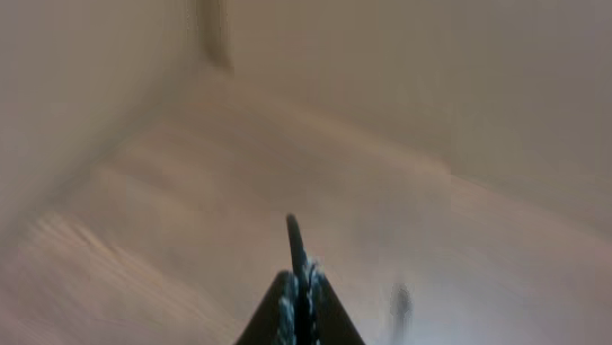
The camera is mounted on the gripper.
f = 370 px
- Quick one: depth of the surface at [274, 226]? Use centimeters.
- The surface at [274, 226] sits about 52.0 centimeters away.
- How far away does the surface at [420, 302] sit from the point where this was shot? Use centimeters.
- The camera is 48.2 centimeters from the surface at [420, 302].
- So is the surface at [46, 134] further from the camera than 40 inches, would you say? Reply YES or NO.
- NO
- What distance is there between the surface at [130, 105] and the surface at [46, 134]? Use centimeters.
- It's about 13.4 centimeters.
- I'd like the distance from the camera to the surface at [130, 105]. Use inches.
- It's roughly 24.0 inches from the lens.
